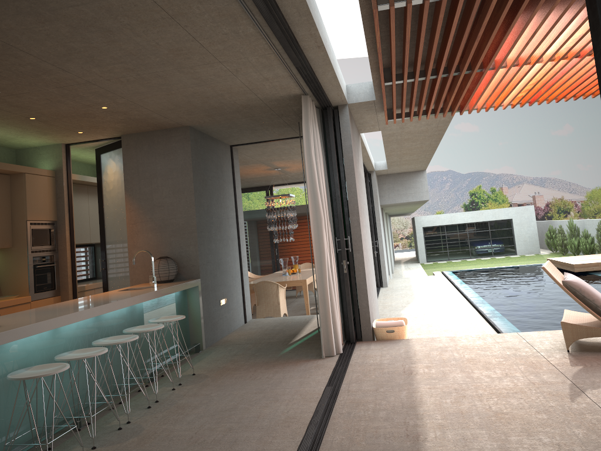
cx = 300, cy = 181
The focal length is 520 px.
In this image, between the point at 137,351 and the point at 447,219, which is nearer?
the point at 137,351

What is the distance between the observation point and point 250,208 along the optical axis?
16.1m

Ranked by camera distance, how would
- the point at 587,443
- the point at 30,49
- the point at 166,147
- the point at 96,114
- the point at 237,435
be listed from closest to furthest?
the point at 587,443 → the point at 237,435 → the point at 30,49 → the point at 96,114 → the point at 166,147

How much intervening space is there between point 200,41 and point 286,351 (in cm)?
375

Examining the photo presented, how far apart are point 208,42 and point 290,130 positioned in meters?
3.87

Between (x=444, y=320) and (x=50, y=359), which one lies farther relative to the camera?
(x=444, y=320)

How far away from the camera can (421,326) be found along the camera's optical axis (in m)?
8.44

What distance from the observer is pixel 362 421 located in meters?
3.72

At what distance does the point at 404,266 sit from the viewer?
97.2 ft

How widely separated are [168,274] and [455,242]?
26.6 meters

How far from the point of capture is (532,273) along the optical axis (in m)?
14.5

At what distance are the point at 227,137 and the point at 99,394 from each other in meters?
4.32

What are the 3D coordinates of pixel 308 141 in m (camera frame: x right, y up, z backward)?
(0.09, 0.46, -5.92)

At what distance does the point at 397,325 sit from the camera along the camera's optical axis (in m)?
6.33

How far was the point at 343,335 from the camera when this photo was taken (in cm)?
639

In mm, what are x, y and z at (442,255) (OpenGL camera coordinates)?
(8455, -4382, -30812)

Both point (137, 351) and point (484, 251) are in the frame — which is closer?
point (137, 351)

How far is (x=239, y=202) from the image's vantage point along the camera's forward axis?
8884mm

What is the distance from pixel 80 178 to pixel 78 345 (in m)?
4.04

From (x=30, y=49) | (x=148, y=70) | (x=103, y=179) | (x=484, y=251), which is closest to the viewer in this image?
(x=30, y=49)

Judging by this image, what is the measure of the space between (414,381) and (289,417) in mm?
1274

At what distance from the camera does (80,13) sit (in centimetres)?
347

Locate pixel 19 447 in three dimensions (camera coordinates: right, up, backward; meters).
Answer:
(-1.90, -1.79, -3.49)
